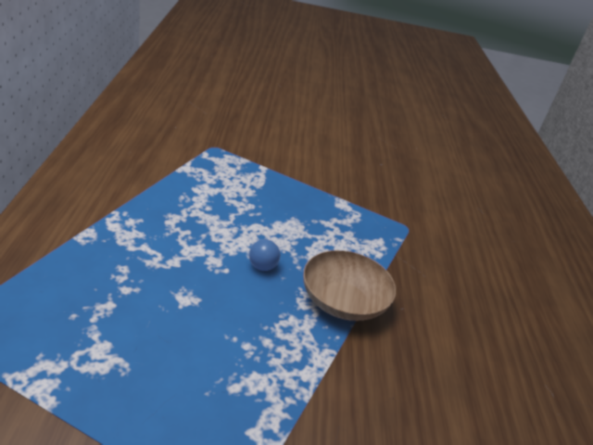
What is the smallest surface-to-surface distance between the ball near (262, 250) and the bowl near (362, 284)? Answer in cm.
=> 3.6 cm
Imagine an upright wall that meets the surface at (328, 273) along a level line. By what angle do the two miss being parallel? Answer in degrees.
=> 56°
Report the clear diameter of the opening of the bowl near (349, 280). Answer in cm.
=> 11.1 cm
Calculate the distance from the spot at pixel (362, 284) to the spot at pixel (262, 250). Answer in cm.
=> 13.6 cm
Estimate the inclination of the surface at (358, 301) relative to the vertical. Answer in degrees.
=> 90°
